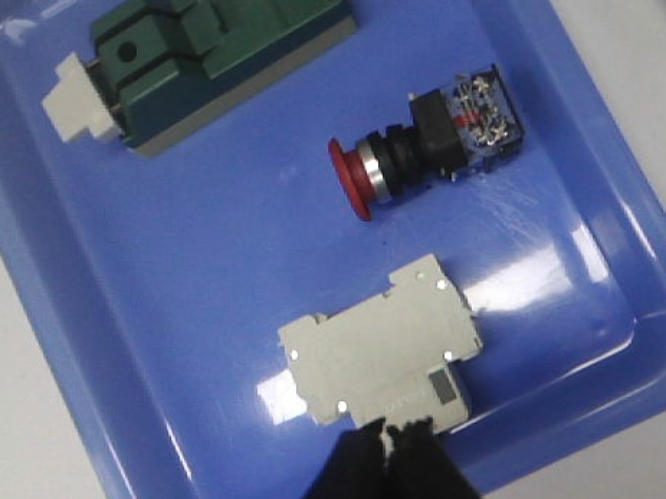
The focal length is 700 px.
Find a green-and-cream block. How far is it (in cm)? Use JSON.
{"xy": [194, 56], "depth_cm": 30.1}
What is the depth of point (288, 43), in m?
0.307
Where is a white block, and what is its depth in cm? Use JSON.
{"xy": [379, 350], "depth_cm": 28.6}
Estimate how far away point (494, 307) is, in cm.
31.1
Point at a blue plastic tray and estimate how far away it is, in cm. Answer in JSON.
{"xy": [180, 302], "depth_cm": 34.0}
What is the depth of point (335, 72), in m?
0.328
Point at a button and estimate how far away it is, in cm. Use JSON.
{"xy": [426, 141], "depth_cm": 28.5}
